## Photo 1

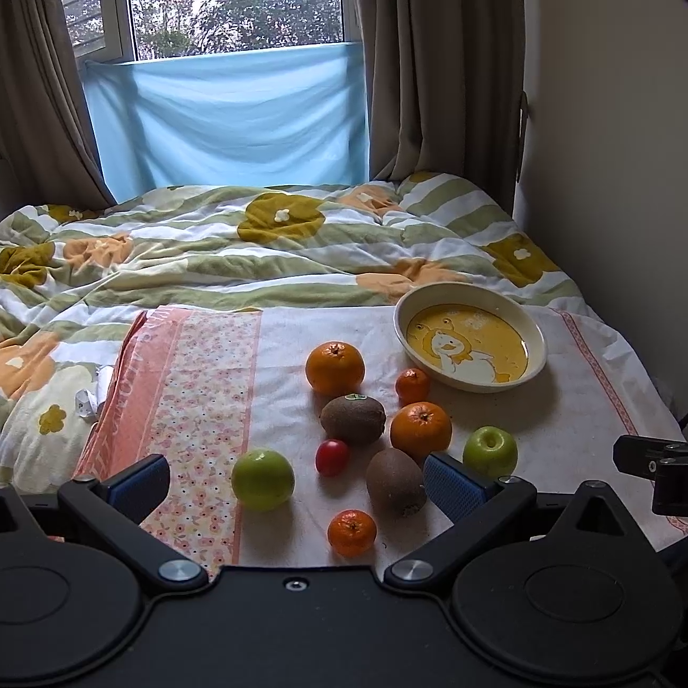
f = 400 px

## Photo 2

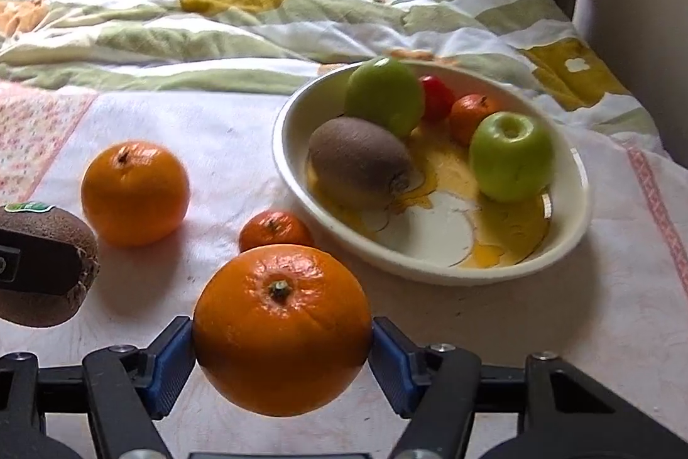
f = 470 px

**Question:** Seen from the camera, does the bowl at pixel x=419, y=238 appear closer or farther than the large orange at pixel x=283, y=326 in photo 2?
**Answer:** farther

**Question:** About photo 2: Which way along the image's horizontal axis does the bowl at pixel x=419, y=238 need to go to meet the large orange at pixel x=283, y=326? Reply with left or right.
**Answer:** left

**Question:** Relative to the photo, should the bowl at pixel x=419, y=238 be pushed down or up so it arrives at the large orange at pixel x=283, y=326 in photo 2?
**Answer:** down

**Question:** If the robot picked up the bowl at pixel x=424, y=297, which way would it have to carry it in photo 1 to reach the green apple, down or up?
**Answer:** down

